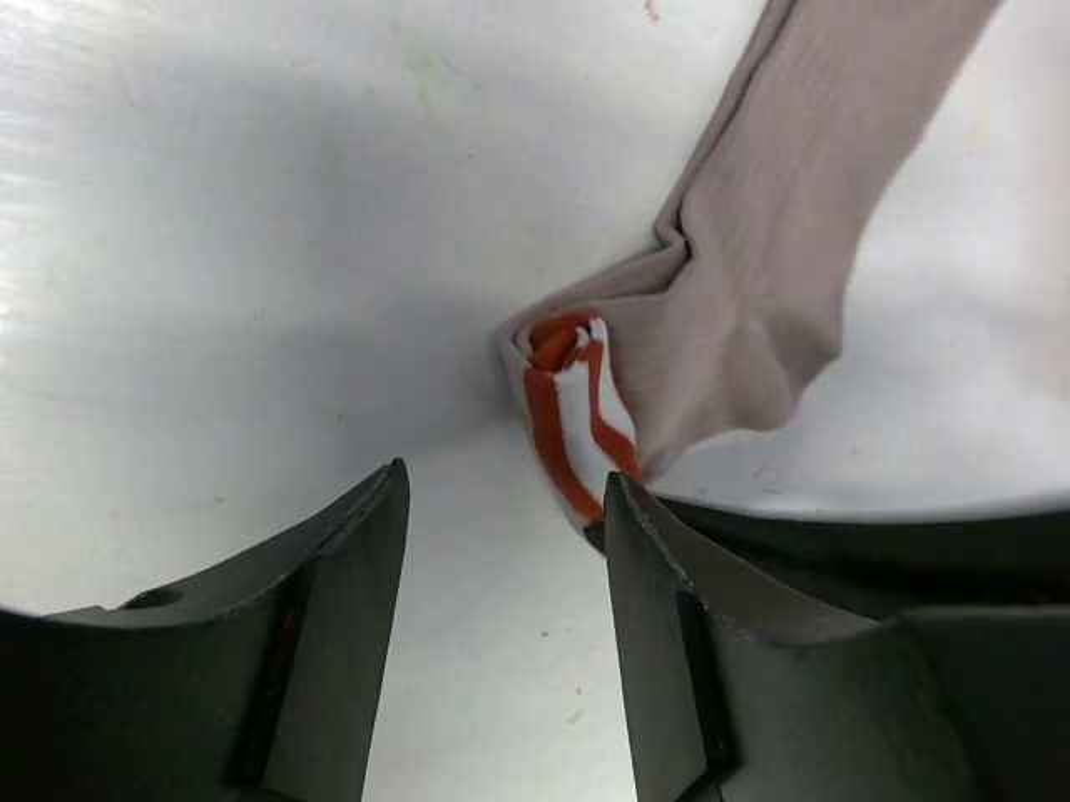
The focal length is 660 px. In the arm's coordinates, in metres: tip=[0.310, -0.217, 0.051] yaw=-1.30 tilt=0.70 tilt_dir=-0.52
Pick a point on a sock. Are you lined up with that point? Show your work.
Sock: pixel (714, 326)
Going straight down, the gripper lands at: (433, 415)
Offset right in the image ≈ 0.100 m
Offset up in the image ≈ 0.014 m
Image right, in the arm's axes = (cos(yaw), sin(yaw)) = (cos(-1.30), sin(-1.30)) = (0.267, -0.964)
Image up, in the arm's axes = (-sin(yaw), cos(yaw)) = (0.964, 0.267)
Move = offset right × image right + offset up × image up = 0.100 × (0.267, -0.964) + 0.014 × (0.964, 0.267) = (0.040, -0.093) m
Target = tip + move = (0.310, -0.217) + (0.040, -0.093) = (0.350, -0.310) m
Length of the move = √(0.040² + (-0.093)²) = 0.101 m
Lined up (within 0.02 m)? 0.101 ≥ 0.02, so no
